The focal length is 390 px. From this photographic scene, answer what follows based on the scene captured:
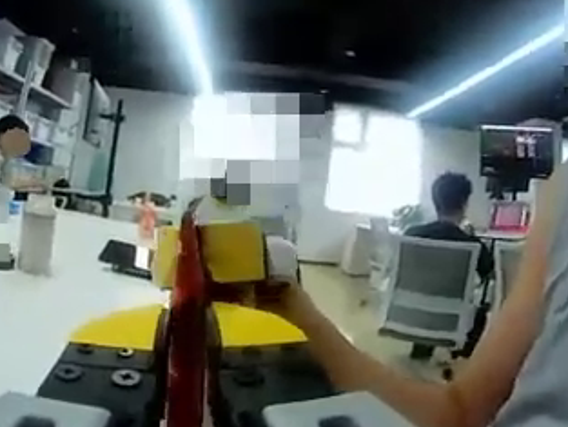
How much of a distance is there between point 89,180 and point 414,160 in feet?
14.28

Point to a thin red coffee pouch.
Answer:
[184,353]

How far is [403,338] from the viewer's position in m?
2.04

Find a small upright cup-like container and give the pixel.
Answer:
(35,235)

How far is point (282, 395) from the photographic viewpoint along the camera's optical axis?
2.97 inches

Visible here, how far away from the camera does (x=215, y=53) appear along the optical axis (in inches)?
162.27

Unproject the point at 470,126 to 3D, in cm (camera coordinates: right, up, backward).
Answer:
(294.0, 115.1, -532.2)

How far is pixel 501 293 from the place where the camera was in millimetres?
1416

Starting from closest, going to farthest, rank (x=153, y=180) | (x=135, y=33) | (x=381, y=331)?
(x=381, y=331) < (x=135, y=33) < (x=153, y=180)

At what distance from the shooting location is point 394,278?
197.4cm

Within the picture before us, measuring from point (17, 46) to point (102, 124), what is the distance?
6.139 feet

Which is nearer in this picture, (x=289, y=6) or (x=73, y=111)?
(x=289, y=6)

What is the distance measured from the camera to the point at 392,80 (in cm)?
468.7

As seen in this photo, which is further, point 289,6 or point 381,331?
point 289,6

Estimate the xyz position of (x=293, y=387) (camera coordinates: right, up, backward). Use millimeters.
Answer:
(4, -38, -78)

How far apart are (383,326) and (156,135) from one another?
397.6 centimetres

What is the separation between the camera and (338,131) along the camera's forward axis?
514.5cm

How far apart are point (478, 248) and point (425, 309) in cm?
44.1

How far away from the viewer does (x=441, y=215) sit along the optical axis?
6.277 feet
